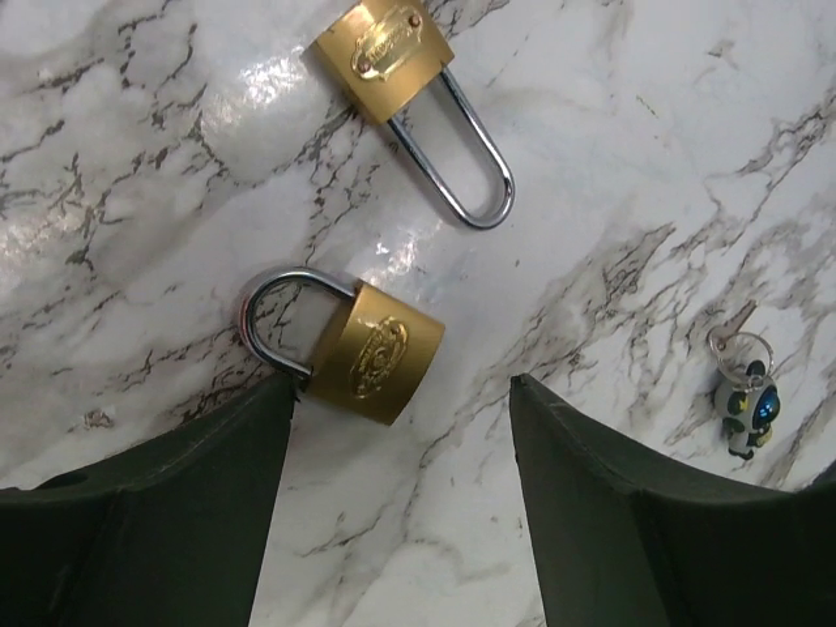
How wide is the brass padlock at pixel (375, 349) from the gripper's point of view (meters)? Roughly 0.036 m.
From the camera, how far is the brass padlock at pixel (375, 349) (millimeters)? Its depth is about 148 mm.
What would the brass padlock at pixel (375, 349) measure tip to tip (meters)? Roughly 0.056 m.
